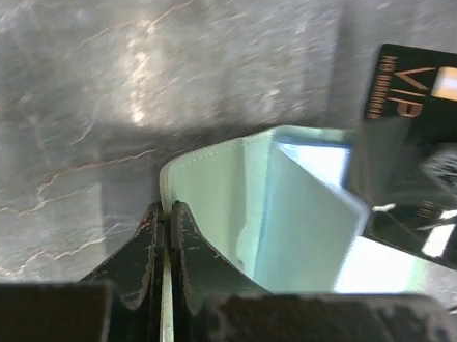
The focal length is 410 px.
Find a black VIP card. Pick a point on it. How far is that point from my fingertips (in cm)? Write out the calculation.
Where the fingertips would meet: pixel (168, 215), depth: about 14.9 cm
Black VIP card: pixel (431, 97), depth: about 14.5 cm
Forward = object depth - fingertip depth = 14.5 - 14.9 = -0.4 cm
Right of the fingertips: about 9.5 cm
Down from the fingertips: about -4.3 cm
Straight-line distance = sqrt(forward^2 + right^2 + down^2) = sqrt((-0.4)^2 + 9.5^2 + (-4.3)^2) = 10.4 cm
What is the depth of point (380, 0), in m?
0.18
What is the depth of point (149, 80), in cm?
15.5
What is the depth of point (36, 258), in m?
0.17
